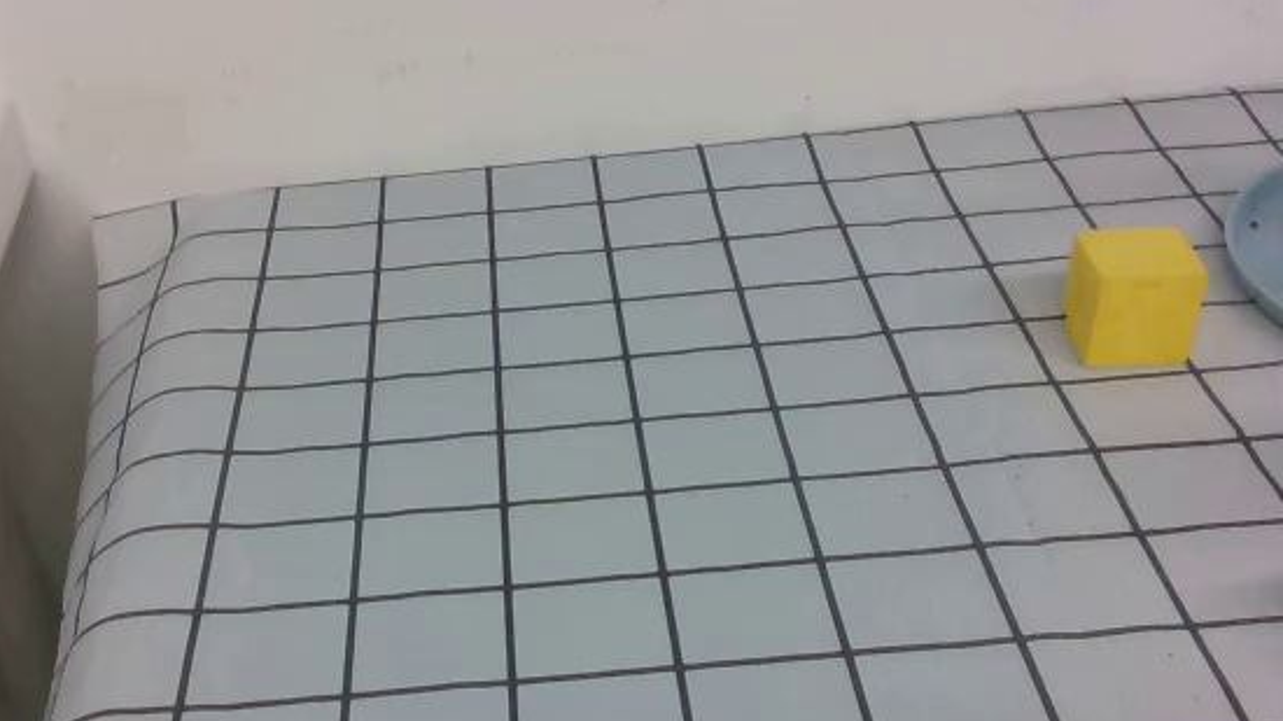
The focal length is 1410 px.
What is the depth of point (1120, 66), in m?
0.647
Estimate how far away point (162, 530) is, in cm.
46.0
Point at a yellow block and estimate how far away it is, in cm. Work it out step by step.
Position in the image: (1134, 290)
Edge pixels: (1134, 229), (1134, 365)
Apparent size = 365 - 229 = 136 px
Real size ≈ 4.8 cm
Distance from the camera = focal length × real size / apparent size = 1410 × 4.8 / 136 = 49.8 cm
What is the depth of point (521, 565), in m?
0.437
